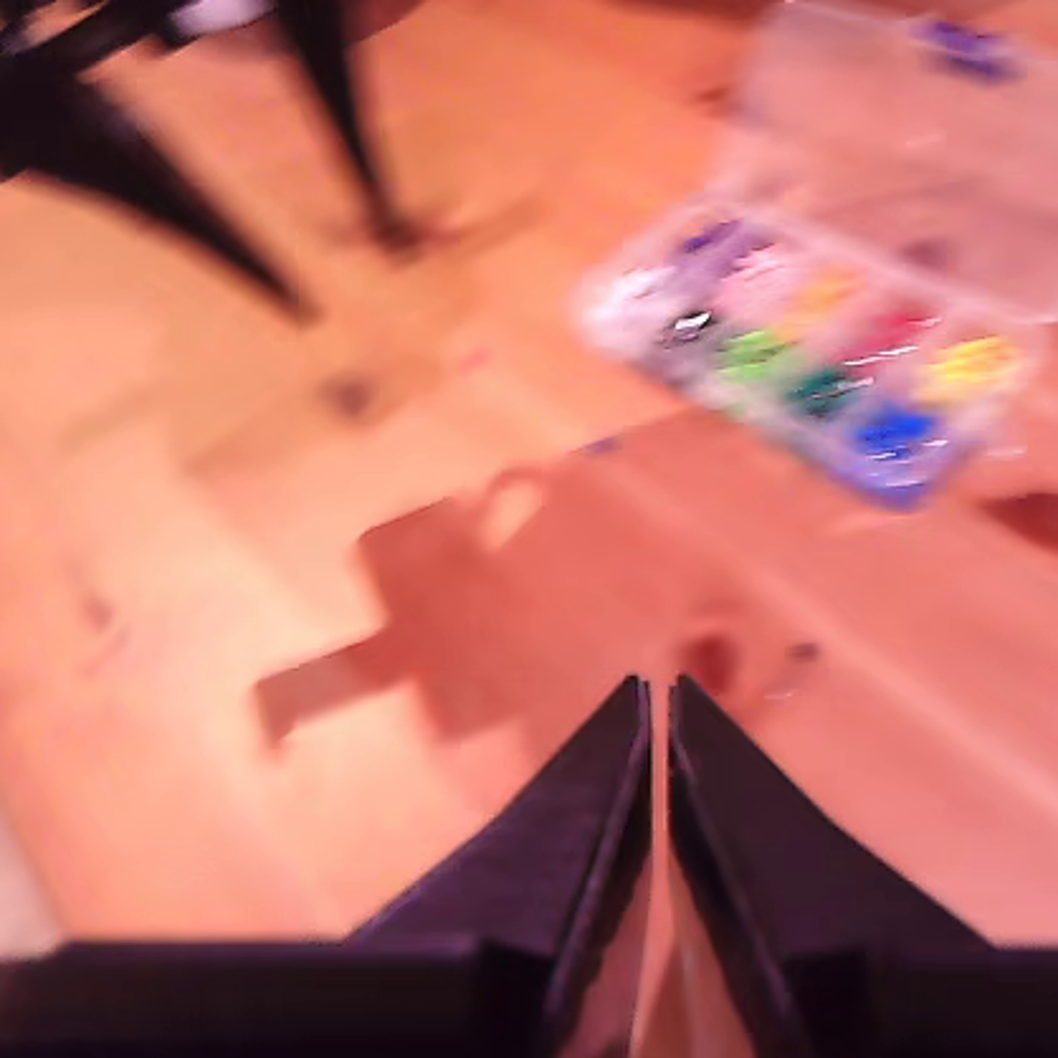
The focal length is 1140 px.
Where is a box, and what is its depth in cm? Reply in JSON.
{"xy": [922, 193], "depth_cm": 37.1}
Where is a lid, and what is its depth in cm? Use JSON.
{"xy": [980, 160], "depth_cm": 37.6}
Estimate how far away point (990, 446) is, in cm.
29.7
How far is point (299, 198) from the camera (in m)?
0.447
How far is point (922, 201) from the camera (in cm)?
36.9
